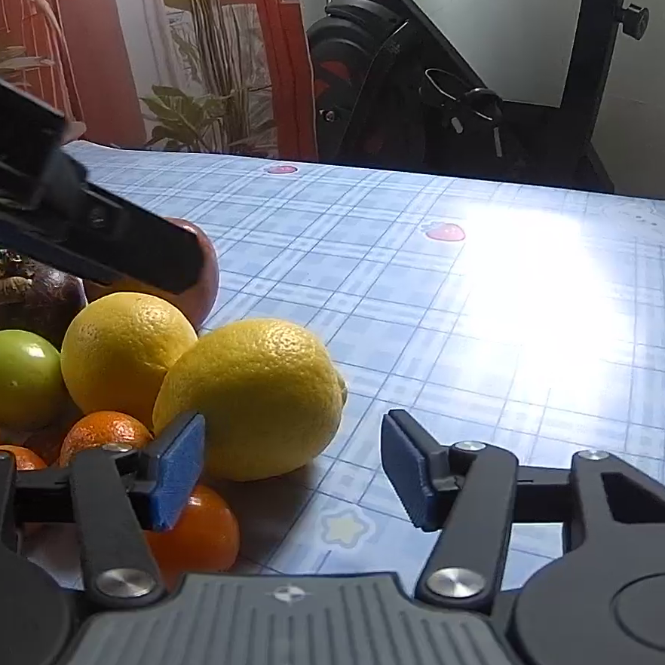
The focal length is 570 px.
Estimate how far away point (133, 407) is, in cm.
19.9
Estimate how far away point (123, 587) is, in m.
0.056
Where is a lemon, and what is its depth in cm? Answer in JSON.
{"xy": [270, 392], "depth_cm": 16.9}
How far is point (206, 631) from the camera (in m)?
0.049
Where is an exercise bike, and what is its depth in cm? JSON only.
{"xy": [399, 99], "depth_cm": 110.8}
